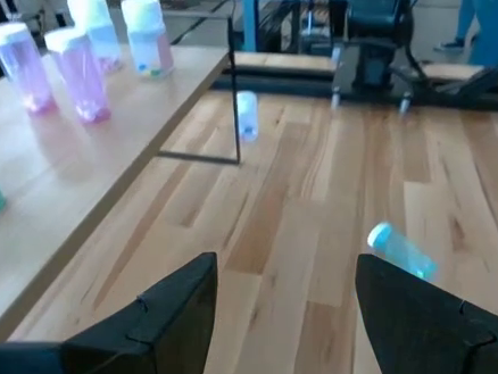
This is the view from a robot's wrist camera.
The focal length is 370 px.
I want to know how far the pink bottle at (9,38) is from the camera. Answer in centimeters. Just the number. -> 25.5
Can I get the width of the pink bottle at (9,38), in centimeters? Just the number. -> 2.7
